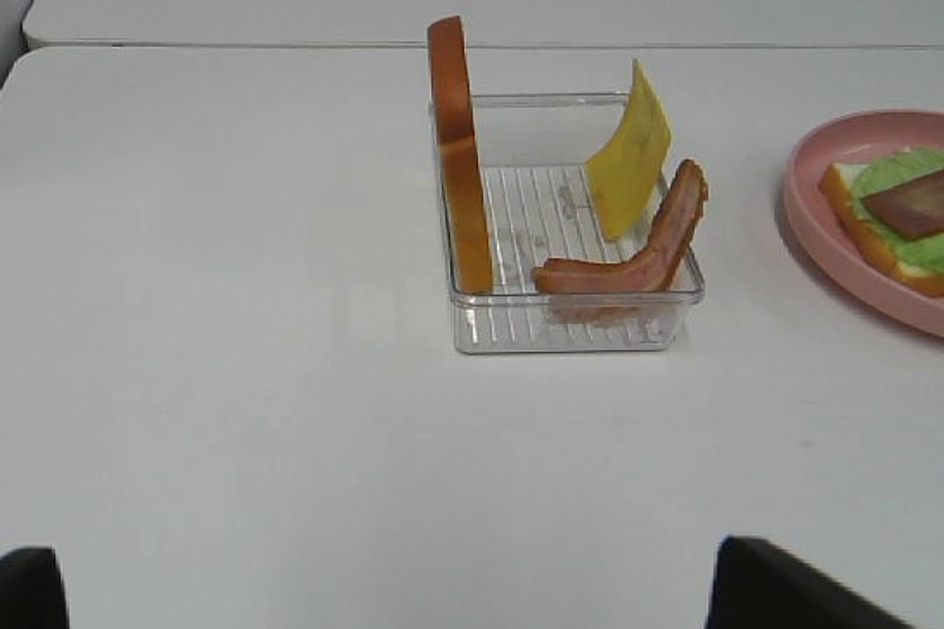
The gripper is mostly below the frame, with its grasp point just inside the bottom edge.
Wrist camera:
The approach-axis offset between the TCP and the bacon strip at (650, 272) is 37.8 centimetres.
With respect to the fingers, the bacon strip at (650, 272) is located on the right.
